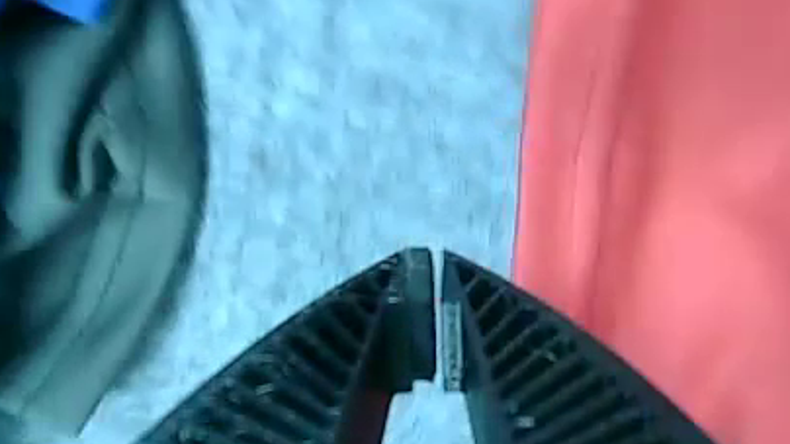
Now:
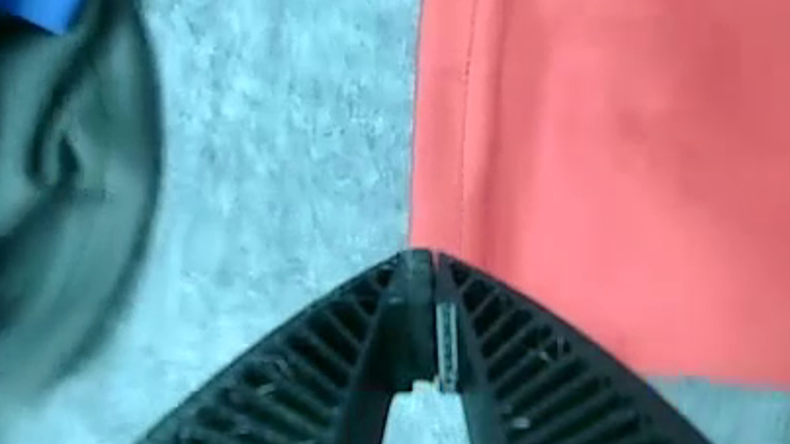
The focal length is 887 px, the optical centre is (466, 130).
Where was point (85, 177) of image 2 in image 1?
[122, 180]
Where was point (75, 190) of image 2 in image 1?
[112, 195]
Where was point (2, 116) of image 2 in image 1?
[27, 118]
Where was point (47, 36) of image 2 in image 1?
[76, 26]
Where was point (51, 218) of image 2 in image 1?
[87, 224]
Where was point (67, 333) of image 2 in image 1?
[107, 350]
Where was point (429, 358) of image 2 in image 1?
on the gripper
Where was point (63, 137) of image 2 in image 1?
[97, 138]
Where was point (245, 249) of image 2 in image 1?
[299, 261]
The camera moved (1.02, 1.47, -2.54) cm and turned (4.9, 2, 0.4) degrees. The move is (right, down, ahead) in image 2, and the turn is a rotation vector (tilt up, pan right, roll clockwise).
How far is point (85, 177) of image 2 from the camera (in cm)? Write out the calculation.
Same point in image 1: (122, 180)
Lens distortion: small
Corrected for the turn = (122, 180) rotated by (-4.9, -2, -0.4) degrees = (83, 261)
Parallax in y = 261 - 177 = 84 px
Pixels from centre = 261 - 130 = 131 px
Depth = (focal length * move down - pixels from centre * move ahead) / parallax = (887 * 1.47 - 131 * (-2.54)) / 84 = (1303.89 - (-332.74)) / 84 = 1636.63 / 84 = 19.5 cm
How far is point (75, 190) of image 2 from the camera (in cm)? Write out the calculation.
Same point in image 1: (112, 195)
Lens distortion: small
Corrected for the turn = (112, 195) rotated by (-4.9, -2, -0.4) degrees = (72, 276)
Parallax in y = 276 - 190 = 86 px
Pixels from centre = 276 - 130 = 146 px
Depth = (focal length * move down - pixels from centre * move ahead) / parallax = (887 * 1.47 - 146 * (-2.54)) / 86 = (1303.89 - (-370.84)) / 86 = 1674.73 / 86 = 19.5 cm
